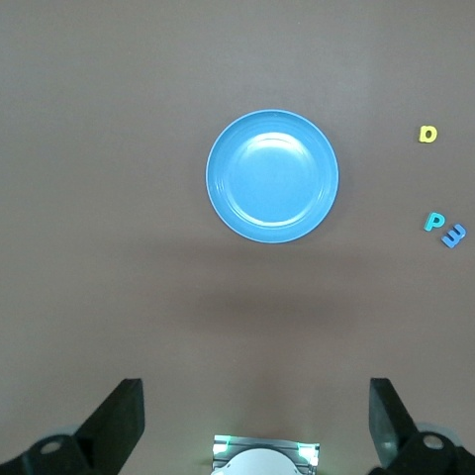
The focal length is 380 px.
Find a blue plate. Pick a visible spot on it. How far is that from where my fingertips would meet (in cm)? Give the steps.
Where the fingertips would meet: at (258, 386), depth ≈ 16.4 cm
Blue plate: at (271, 165), depth ≈ 58.3 cm
Ahead = object depth - fingertip depth = 58.3 - 16.4 = 41.9 cm
Right of the fingertips ≈ -0.6 cm
Down from the fingertips ≈ -17.8 cm
Straight-line distance = √(ahead² + right² + down²) = √(41.9² + (-0.6)² + (-17.8)²) = 45.5 cm
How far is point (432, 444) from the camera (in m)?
0.102
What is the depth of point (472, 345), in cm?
65.5
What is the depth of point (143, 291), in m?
0.630
